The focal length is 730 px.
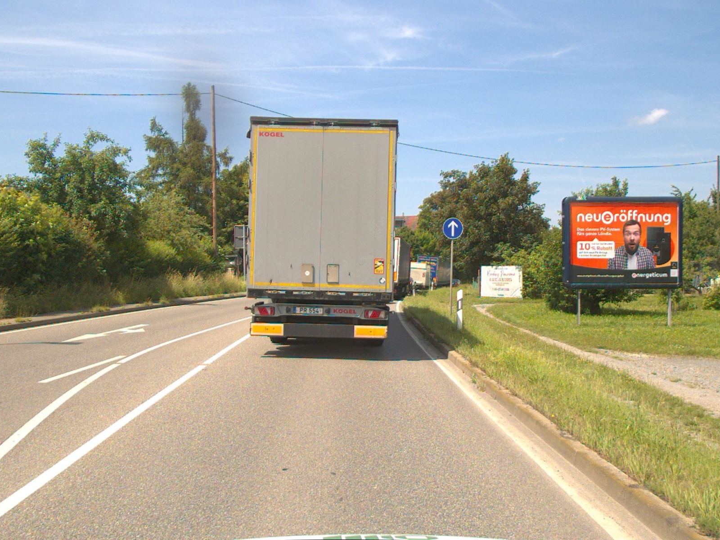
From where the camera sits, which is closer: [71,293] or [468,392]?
[468,392]

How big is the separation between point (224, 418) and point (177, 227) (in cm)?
3100

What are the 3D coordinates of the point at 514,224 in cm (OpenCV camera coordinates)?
(981, -275, 4649)

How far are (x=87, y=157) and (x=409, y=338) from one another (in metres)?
18.0

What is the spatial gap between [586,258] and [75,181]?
59.8 feet

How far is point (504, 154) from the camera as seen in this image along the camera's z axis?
1912 inches

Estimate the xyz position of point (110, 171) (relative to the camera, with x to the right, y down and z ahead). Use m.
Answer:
(-9.73, -3.68, 28.09)

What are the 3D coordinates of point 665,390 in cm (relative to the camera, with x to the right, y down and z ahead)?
(475, 179, 1146)

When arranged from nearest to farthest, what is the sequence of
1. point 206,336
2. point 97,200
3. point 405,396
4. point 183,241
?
1. point 405,396
2. point 206,336
3. point 97,200
4. point 183,241

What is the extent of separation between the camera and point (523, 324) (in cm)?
2550

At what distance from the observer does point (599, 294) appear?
28.8 meters

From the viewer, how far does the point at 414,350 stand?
14367mm

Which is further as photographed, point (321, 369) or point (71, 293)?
point (71, 293)

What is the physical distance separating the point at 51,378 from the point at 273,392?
10.2 feet

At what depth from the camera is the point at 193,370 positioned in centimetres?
1092

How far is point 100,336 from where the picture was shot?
1545 centimetres

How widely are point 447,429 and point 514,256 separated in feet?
116

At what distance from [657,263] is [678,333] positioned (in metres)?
3.35

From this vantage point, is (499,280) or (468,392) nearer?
(468,392)

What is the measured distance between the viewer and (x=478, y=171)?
49010 mm

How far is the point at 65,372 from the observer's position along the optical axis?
10.5 meters

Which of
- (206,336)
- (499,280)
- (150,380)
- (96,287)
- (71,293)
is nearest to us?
(150,380)

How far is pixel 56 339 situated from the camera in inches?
577
